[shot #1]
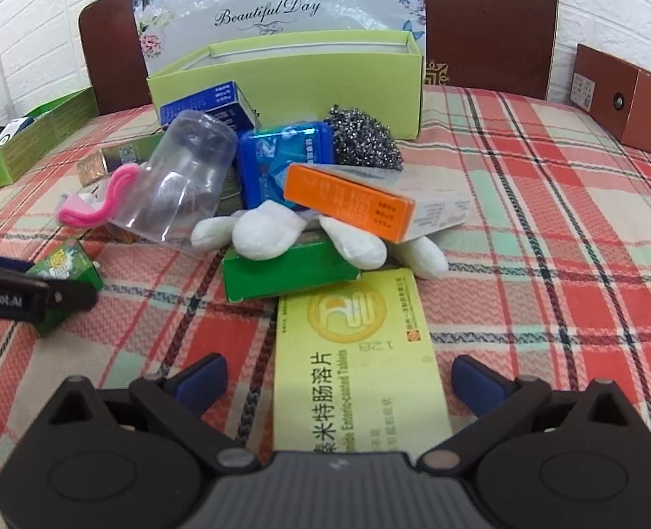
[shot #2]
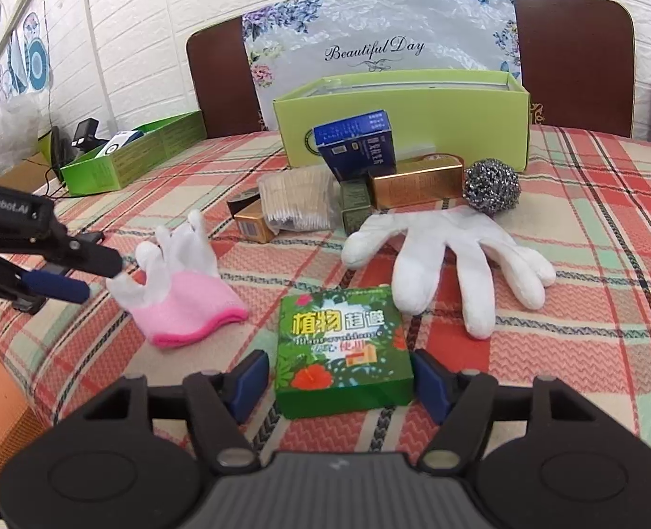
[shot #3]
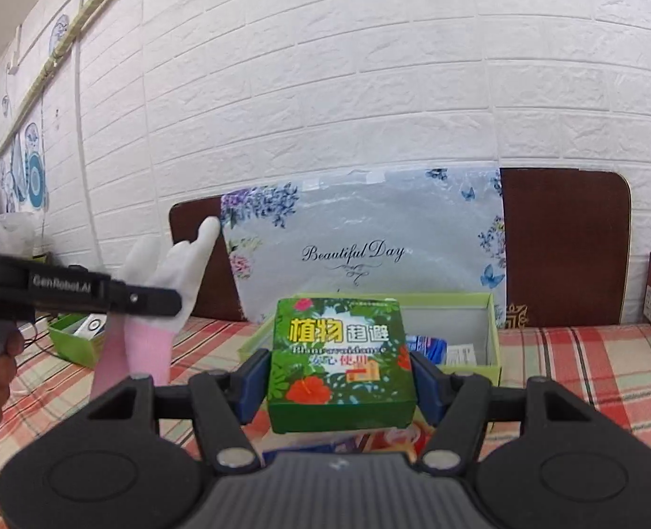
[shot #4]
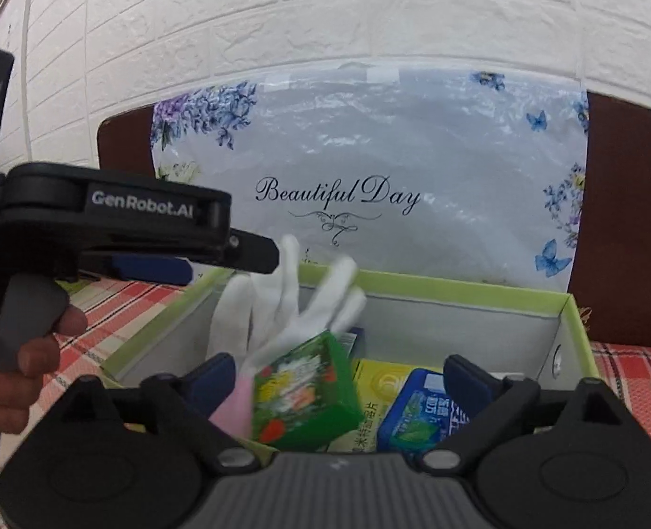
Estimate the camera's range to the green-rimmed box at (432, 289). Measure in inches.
9.5 inches
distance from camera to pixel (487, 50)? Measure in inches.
9.7 inches
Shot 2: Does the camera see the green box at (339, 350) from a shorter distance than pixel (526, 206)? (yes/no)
yes
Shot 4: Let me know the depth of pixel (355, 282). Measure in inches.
10.3 inches
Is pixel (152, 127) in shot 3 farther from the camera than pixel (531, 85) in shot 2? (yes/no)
yes
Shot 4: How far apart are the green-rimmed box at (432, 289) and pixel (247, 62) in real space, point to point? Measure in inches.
12.1 inches
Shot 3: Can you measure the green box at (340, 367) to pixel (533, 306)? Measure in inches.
18.2 inches
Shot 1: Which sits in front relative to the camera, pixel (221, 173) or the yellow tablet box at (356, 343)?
the yellow tablet box at (356, 343)
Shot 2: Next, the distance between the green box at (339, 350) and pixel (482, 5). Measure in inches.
21.7 inches
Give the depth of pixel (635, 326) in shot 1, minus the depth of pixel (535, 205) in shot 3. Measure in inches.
-11.1 inches
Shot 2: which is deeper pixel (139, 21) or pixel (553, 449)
pixel (139, 21)
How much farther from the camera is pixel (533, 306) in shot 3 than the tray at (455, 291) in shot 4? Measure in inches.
9.0 inches
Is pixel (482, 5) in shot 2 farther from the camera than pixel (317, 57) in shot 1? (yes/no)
yes
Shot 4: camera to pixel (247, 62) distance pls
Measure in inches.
13.2 inches
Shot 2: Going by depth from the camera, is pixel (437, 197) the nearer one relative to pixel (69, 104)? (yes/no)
yes
